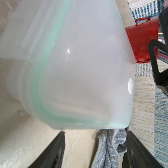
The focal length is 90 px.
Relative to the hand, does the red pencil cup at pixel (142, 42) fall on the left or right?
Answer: right
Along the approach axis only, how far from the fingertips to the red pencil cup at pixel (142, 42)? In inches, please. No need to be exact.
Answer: 7 in
